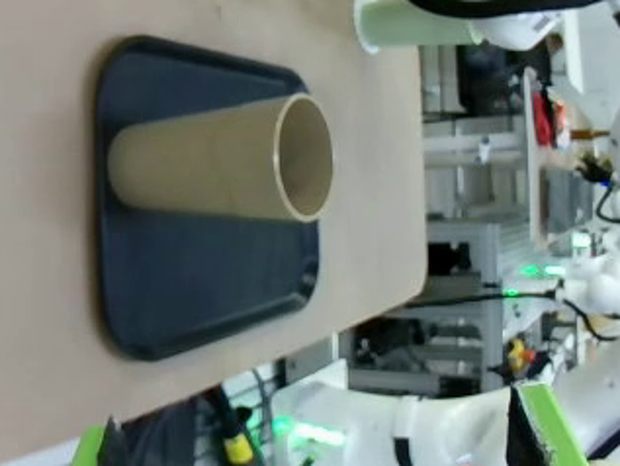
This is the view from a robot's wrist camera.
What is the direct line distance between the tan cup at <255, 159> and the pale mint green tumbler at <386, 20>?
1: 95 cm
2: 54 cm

2

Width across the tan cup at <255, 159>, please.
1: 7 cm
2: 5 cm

1

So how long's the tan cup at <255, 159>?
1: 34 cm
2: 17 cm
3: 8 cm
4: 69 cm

2

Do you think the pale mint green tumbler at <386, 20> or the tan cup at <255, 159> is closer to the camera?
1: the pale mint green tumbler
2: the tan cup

2

